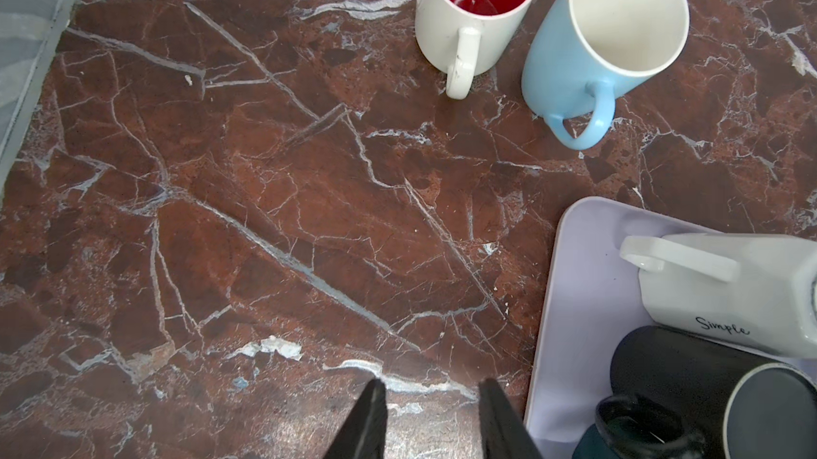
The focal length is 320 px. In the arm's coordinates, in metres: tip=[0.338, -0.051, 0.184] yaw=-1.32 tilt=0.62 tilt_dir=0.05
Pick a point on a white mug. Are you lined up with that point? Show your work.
White mug: at (752, 301)
Spot straight below the gripper: (400, 311)
Gap right in the image ≈ 0.214 m
Gap up in the image ≈ 0.012 m
Image right, in the arm's axes = (cos(yaw), sin(yaw)) = (cos(-1.32), sin(-1.32)) = (0.248, -0.969)
Image up, in the arm's axes = (-sin(yaw), cos(yaw)) = (0.969, 0.248)
Move = gap right × image right + gap up × image up = 0.214 × (0.248, -0.969) + 0.012 × (0.969, 0.248) = (0.065, -0.204) m
Target = tip + move = (0.338, -0.051) + (0.065, -0.204) = (0.403, -0.255) m
Length of the move = √(0.065² + (-0.204)²) = 0.214 m
Lined up (within 0.02 m)? 0.214 ≥ 0.02, so no
